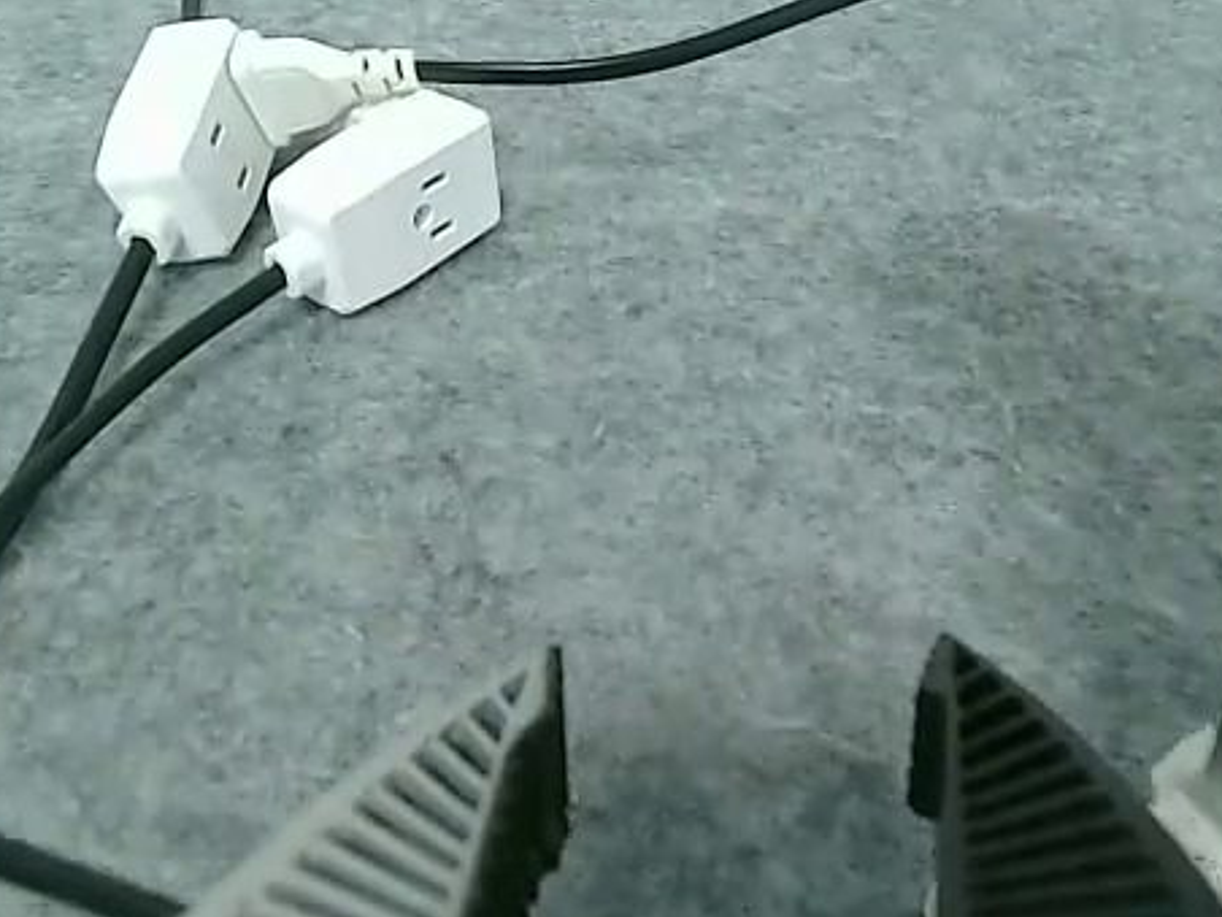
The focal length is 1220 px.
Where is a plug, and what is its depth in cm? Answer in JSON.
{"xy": [387, 198], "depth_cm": 24.9}
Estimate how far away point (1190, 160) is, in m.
0.34
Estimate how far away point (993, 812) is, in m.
0.10
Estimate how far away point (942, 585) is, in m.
0.23
